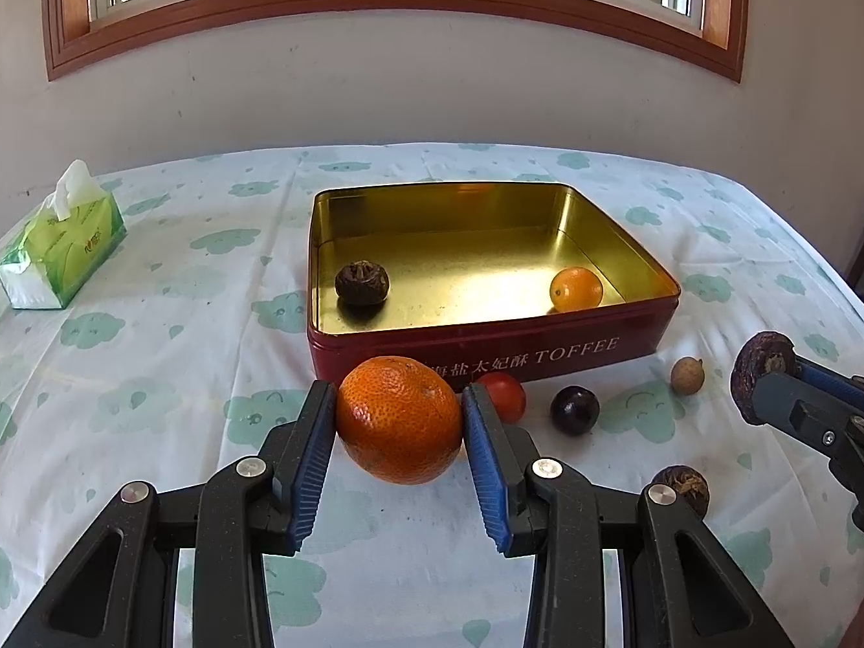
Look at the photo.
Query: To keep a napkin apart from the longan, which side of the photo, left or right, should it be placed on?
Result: left
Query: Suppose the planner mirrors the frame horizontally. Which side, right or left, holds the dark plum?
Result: left
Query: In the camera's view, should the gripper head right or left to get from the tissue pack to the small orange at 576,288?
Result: right
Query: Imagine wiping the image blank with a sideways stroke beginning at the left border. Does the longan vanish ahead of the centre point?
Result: no
